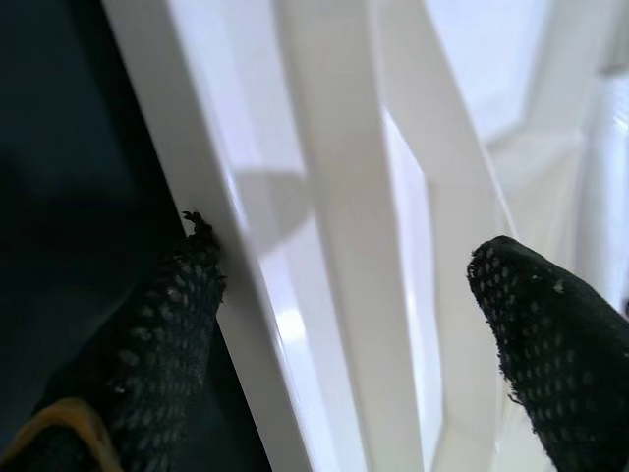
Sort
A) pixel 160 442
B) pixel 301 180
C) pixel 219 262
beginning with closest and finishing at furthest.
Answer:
pixel 160 442 < pixel 219 262 < pixel 301 180

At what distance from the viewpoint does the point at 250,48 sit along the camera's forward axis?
0.111 metres

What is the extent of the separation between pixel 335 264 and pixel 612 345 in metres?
0.094

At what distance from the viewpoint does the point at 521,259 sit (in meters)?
0.083

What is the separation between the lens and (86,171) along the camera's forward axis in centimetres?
10.4

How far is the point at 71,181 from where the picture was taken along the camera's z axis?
0.336 feet

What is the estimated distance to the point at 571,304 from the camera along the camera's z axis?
0.225 feet

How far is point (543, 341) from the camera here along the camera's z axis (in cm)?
7.1

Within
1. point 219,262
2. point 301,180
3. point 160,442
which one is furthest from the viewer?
point 301,180

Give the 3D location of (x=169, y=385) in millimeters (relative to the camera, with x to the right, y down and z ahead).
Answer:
(-24, 25, 65)

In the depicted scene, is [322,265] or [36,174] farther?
[322,265]

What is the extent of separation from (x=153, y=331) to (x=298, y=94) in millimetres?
87

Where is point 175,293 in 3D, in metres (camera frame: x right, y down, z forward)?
(-0.025, 0.011, 0.071)

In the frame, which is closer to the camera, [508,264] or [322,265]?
[508,264]

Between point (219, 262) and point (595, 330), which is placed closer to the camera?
point (595, 330)

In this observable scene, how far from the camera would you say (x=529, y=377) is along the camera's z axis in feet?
0.242

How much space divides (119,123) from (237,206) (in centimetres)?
4.5

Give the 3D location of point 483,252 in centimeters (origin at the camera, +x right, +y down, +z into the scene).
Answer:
(3.9, 0.4, 9.4)

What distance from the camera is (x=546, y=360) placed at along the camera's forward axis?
7.0 centimetres

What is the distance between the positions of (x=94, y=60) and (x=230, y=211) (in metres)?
0.055

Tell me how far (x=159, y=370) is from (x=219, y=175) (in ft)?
0.140

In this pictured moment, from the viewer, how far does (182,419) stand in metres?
0.069

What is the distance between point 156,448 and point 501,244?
79 millimetres
